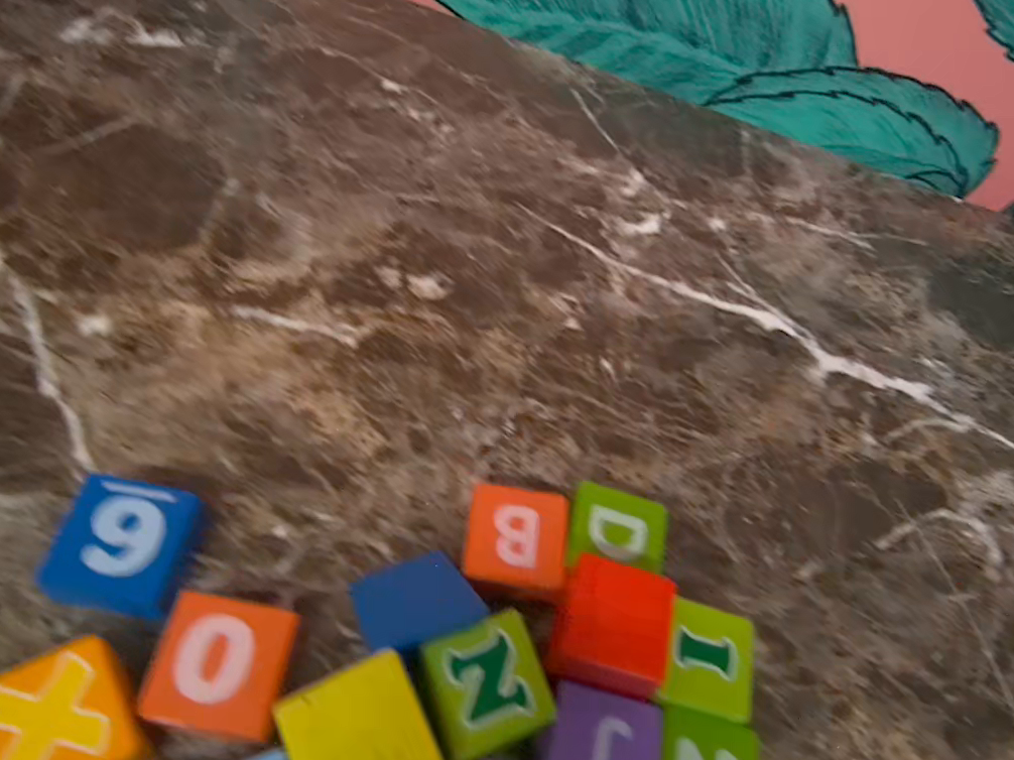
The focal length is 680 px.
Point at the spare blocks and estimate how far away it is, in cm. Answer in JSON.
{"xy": [226, 660], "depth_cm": 16.8}
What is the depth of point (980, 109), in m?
0.377
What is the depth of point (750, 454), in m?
0.263
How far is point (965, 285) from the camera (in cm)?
34.9
